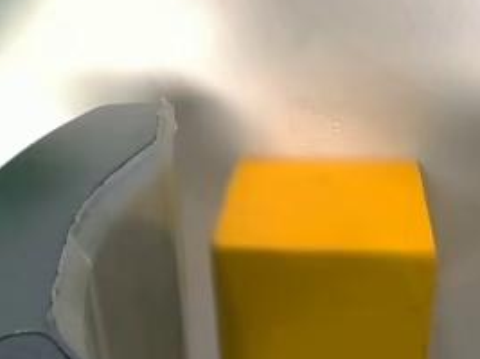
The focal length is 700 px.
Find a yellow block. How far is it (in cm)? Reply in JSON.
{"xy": [301, 289], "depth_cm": 12.3}
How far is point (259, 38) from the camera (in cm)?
15.1
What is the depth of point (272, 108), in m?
0.158
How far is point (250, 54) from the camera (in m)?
0.154
